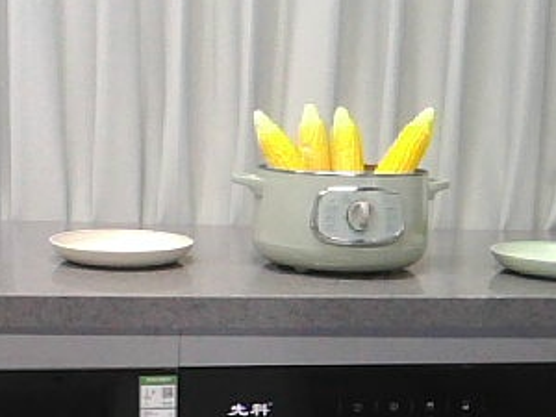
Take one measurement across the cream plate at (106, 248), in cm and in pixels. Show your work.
Actual size ≈ 17.1 cm
Endpoints: (56, 248), (188, 248)
Size in pixels = 188 − 56 = 132 px
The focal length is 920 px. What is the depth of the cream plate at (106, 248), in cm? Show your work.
Distance from the camera = focal length × actual size ÷ size in pixels = 920 × 17.1 ÷ 132 = 119.2 cm
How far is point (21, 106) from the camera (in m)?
1.59
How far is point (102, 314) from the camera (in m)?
1.05
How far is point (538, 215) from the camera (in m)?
1.79
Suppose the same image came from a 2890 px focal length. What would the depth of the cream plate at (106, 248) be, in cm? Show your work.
Distance from the camera = focal length × actual size ÷ size in pixels = 2890 × 17.1 ÷ 132 = 374.4 cm
